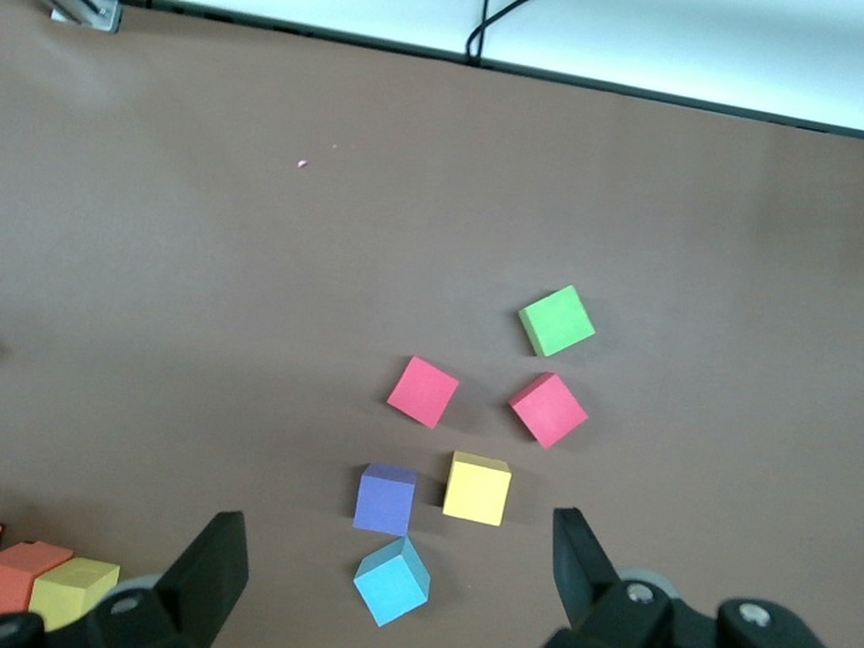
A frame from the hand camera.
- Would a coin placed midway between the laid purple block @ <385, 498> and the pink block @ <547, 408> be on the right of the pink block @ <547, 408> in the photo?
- no
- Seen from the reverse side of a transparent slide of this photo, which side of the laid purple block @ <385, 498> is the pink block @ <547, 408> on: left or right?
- left
